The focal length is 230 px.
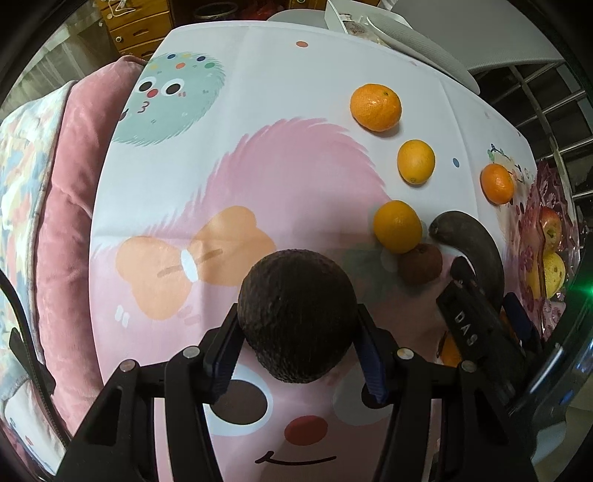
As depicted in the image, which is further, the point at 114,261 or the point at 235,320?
the point at 114,261

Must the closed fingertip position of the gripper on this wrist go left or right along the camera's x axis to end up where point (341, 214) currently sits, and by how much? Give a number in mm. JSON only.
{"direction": "right", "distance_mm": 32}

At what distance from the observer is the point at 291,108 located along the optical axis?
15.2cm

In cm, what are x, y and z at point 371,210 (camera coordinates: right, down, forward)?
(5.5, -3.0, 15.6)

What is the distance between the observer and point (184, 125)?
13.8cm

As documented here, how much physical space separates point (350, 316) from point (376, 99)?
0.486ft

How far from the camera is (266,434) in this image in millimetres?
132

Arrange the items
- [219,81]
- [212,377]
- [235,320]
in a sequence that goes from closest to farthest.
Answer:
[212,377]
[235,320]
[219,81]

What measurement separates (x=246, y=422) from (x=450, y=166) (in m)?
0.287

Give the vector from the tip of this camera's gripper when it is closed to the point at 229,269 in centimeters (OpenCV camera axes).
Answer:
(-4.0, -2.4, 0.7)

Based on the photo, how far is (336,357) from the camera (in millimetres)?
90

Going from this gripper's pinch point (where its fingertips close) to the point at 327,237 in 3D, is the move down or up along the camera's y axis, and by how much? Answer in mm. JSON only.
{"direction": "up", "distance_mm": 44}

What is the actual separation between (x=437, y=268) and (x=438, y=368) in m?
0.093

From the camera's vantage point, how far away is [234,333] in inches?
3.58

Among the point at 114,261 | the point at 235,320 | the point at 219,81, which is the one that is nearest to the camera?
the point at 235,320

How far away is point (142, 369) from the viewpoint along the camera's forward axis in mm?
62

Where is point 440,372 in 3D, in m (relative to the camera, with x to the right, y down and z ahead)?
(0.053, 0.044, 0.062)

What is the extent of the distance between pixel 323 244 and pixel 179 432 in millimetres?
130

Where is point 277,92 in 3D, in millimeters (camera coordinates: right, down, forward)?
(-14, -128, 151)

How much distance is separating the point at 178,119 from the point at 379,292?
199mm

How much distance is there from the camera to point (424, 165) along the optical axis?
0.459 feet

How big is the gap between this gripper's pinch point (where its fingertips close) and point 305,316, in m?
0.050

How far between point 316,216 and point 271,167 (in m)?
0.045

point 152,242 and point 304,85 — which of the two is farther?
point 304,85

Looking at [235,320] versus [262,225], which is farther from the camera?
[262,225]

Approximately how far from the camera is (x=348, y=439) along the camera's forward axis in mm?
141

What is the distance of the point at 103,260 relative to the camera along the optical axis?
0.401 feet
